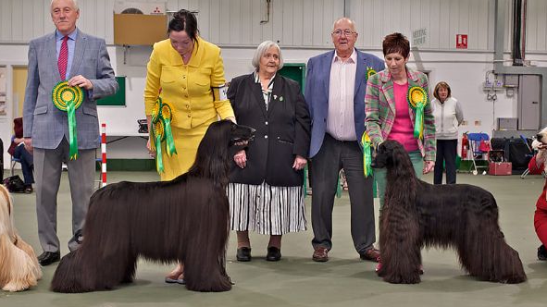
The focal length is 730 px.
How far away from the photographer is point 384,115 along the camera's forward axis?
4946mm

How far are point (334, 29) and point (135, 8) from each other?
999cm

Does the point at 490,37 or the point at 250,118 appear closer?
the point at 250,118

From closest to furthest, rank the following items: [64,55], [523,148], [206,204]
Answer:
[206,204] → [64,55] → [523,148]

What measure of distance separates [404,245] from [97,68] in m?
2.33

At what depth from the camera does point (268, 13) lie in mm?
15050

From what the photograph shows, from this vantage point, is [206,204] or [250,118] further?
[250,118]

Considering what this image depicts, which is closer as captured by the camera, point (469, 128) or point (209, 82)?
point (209, 82)

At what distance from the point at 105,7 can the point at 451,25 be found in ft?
24.0

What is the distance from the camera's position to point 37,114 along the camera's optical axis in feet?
15.9

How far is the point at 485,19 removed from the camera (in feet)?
51.6

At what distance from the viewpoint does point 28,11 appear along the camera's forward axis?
14608 mm

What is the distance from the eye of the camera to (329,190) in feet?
17.3

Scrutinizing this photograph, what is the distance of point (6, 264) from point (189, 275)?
1.03 m

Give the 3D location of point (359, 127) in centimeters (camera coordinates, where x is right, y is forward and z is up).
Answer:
(61, 518, 19)

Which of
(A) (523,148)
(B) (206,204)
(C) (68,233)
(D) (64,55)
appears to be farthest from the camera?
(A) (523,148)

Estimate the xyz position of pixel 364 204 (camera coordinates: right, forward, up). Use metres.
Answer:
(0.65, 5.24, -0.37)

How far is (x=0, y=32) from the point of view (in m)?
14.6

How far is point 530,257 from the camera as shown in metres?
5.53

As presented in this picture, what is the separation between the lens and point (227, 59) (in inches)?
598

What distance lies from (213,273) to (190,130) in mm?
992

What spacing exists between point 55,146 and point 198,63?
1109 millimetres

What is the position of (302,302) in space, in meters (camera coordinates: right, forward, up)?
(0.15, 3.95, -0.81)
